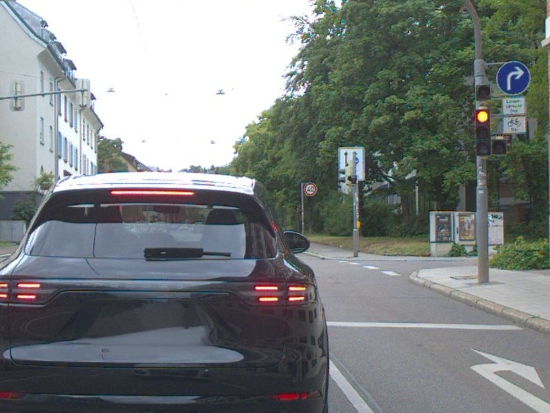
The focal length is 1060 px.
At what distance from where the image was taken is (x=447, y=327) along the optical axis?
13.7m

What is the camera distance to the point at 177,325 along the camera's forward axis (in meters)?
5.33

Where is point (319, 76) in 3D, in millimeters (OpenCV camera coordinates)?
(2132, -5948, 51332)

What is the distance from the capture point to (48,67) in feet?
236

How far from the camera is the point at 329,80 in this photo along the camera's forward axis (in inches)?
2055

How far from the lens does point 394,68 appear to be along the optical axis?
42.4 metres

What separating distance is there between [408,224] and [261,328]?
47.3 metres

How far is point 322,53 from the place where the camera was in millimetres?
53172

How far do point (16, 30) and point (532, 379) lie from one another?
62.3 m

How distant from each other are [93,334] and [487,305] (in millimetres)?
11951

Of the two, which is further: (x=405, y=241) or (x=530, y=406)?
(x=405, y=241)

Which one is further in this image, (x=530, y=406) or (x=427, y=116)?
(x=427, y=116)

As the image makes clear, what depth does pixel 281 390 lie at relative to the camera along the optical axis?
5.38 metres

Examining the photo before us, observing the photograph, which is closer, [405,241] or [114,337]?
[114,337]

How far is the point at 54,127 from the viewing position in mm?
75720

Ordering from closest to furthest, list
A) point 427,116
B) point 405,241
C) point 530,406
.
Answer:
1. point 530,406
2. point 427,116
3. point 405,241

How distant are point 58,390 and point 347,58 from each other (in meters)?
40.1

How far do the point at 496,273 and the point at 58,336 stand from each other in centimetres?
1697

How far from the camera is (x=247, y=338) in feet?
17.3

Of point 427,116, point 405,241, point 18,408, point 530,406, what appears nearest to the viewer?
point 18,408

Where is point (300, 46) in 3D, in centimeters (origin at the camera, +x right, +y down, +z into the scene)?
(133, -784, 5470)

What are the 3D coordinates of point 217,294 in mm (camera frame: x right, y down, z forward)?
(-289, 414, 5290)

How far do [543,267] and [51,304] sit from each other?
18.7 meters
